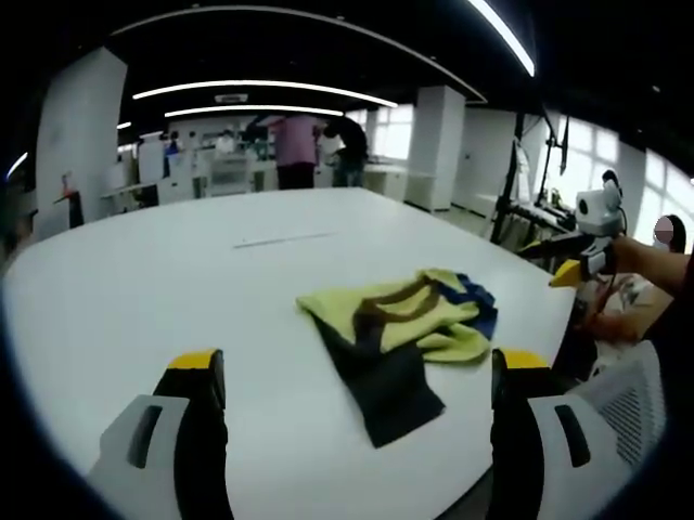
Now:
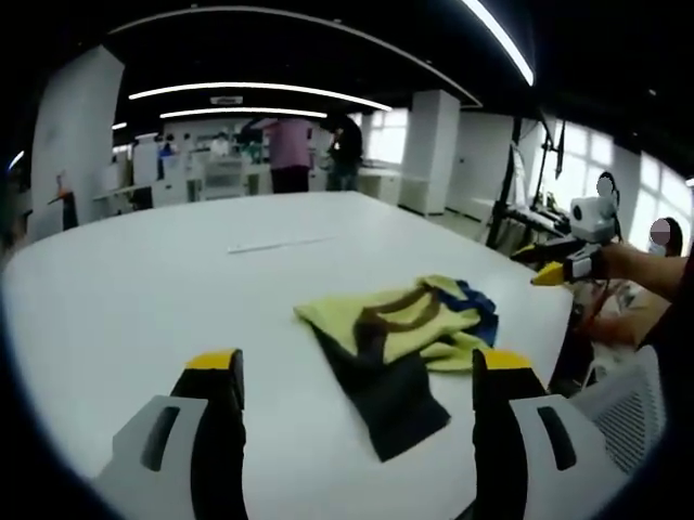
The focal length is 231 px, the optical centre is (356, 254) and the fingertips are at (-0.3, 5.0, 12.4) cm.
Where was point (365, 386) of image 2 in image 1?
[362, 374]
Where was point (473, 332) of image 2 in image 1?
[471, 324]
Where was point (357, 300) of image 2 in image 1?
[357, 291]
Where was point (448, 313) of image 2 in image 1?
[447, 305]
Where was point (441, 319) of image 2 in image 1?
[440, 310]
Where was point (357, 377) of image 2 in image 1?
[355, 366]
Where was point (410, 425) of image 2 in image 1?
[406, 414]
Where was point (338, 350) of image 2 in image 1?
[338, 340]
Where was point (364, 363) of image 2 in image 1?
[362, 352]
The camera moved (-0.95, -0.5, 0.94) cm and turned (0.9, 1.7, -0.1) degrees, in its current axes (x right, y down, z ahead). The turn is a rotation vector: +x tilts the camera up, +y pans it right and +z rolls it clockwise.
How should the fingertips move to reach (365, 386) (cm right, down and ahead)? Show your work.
Same point in image 1: (362, 374)
Lens distortion: significant, but it mostly cancels in the depth
Without the rotation = (362, 374) rotated by (-0.9, -1.7, 0.1) degrees = (355, 379)
Disparity in x = 355 - 365 = -10 px
Pixels from centre = 355 - 356 = -1 px
Depth = (focal length * move right - pixels from centre * move ahead) / disparity = (231 * (-0.95) - (-1) * 0.94) / (-10) = (-219.45 - (-0.94)) / (-10) = -218.51 / (-10) = 21.9 cm
Right of the camera: about 1.0 cm
Down from the camera: about 14.1 cm
From the fingertips = (right, down, depth) - fingertips = (1.0, 14.1, 21.9) - (-0.3, 5.0, 12.4) = (1.3, 9.1, 9.5) cm
Between the fingers? no
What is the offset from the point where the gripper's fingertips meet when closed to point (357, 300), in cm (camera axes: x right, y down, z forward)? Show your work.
Same point in image 1: (357, 291)
Lens distortion: small
Without the rotation = (357, 291) rotated by (-0.9, -1.7, 0.1) degrees = (350, 295)
Disparity in x = 350 - 357 = -7 px, too small to triangulate
Depth by eye: about 32.0 cm
Right of the camera = (x - centre x) * depth / focal length = (357 - 356) * 32.0 / 231 = 0.1 cm
Down from the camera = (y - centre y) * depth / focal length = (300 - 254) * 32.0 / 231 = 6.4 cm
From the fingertips = (right, down, depth) - fingertips = (0.1, 6.4, 32.0) - (-0.3, 5.0, 12.4) = (0.4, 1.4, 19.6) cm
Between the fingers? no
